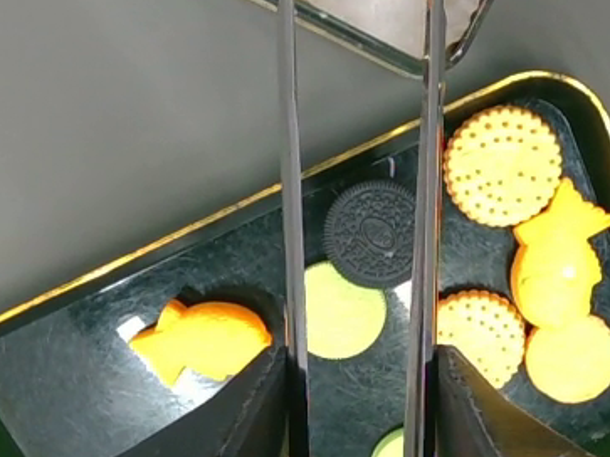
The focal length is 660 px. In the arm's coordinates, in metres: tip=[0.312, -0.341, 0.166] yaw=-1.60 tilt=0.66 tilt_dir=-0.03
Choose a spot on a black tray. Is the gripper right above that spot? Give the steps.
Black tray: at (63, 378)
Going straight down, the gripper lands at: (364, 258)
Offset right in the image ≈ -0.144 m
Offset up in the image ≈ -0.060 m
Image right, in the arm's axes = (cos(yaw), sin(yaw)) = (cos(-1.60), sin(-1.60)) = (-0.029, -1.000)
Image up, in the arm's axes = (-sin(yaw), cos(yaw)) = (1.000, -0.029)
Move = offset right × image right + offset up × image up = -0.144 × (-0.029, -1.000) + (-0.060) × (1.000, -0.029) = (-0.056, 0.146) m
Target = tip + move = (0.312, -0.341) + (-0.056, 0.146) = (0.256, -0.195) m
Distance to move = √((-0.056)² + 0.146²) = 0.156 m
Lined up (within 0.02 m)? 0.156 ≥ 0.02, so no
